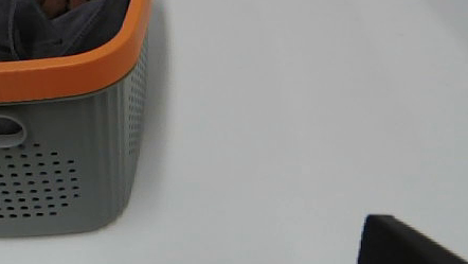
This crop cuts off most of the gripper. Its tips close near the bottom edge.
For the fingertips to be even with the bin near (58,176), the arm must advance 24.1 cm.
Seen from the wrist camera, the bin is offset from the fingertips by 7.4 cm to the left.
